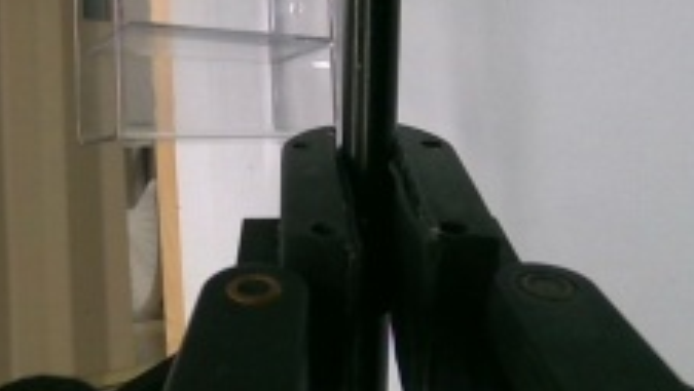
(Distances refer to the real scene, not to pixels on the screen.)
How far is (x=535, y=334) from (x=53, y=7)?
152.4 cm

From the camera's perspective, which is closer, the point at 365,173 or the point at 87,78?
the point at 365,173

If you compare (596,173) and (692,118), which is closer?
(692,118)

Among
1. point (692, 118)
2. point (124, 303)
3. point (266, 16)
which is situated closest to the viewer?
point (692, 118)

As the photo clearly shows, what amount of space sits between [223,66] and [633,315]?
0.170 m

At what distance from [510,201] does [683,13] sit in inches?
3.08

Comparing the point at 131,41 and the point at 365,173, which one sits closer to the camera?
the point at 365,173

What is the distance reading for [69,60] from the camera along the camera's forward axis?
139.6 centimetres

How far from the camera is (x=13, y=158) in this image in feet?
4.345

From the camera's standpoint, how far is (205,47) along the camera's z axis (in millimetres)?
260

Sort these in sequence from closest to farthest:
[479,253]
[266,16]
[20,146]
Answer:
[479,253] < [266,16] < [20,146]

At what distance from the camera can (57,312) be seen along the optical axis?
1.373m

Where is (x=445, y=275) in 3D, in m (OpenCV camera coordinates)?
(0.010, 0.008, 0.073)

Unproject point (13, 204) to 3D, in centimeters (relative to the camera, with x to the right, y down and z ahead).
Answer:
(-68.5, 2.0, 132.3)

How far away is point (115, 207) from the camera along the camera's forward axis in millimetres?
1454

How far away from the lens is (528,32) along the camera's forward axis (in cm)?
21.6

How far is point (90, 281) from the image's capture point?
141.6cm

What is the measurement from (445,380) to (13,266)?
1.427 metres

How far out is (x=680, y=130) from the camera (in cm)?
18.0

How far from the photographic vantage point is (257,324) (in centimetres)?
6.5

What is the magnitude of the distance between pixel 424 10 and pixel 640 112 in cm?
9.5

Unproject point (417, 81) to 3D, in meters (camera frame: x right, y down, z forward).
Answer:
(0.027, -0.044, 0.258)

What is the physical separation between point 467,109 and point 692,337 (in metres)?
0.099
